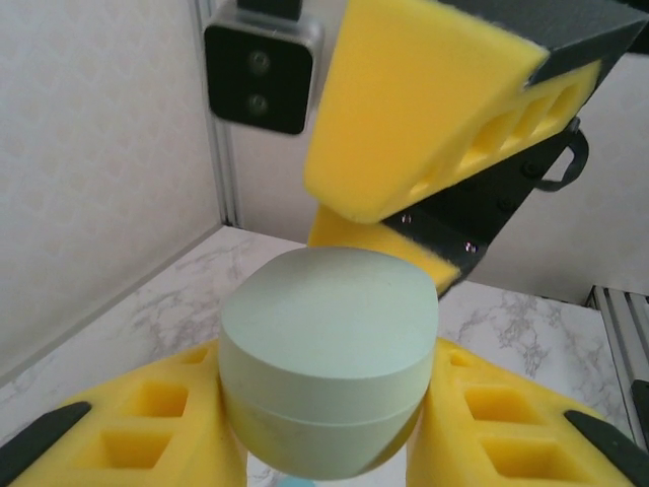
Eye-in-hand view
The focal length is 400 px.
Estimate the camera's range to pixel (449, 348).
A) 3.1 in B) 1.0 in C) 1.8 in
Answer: A) 3.1 in
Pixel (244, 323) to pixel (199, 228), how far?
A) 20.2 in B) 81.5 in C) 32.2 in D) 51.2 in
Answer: C) 32.2 in
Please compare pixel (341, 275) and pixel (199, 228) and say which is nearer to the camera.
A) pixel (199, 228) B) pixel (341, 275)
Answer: B) pixel (341, 275)
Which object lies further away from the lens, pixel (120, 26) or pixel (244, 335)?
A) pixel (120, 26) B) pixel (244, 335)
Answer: A) pixel (120, 26)
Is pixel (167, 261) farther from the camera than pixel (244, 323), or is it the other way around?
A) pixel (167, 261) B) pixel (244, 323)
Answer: A) pixel (167, 261)
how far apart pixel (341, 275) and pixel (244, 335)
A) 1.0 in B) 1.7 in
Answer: A) 1.0 in
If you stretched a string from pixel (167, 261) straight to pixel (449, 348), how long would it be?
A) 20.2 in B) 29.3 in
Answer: B) 29.3 in
